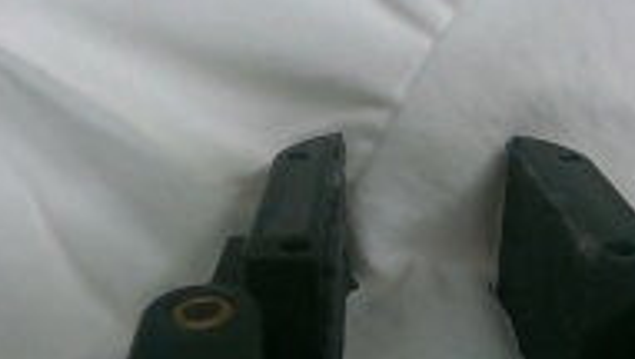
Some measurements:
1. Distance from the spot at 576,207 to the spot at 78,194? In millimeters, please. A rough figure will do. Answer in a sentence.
My estimate is 88 millimeters.
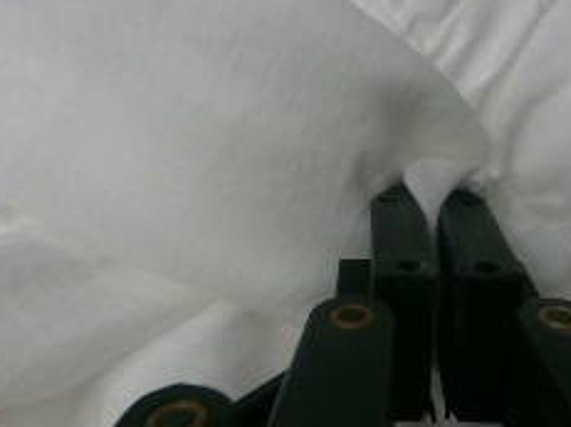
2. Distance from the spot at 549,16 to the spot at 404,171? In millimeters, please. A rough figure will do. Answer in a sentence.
My estimate is 50 millimeters.
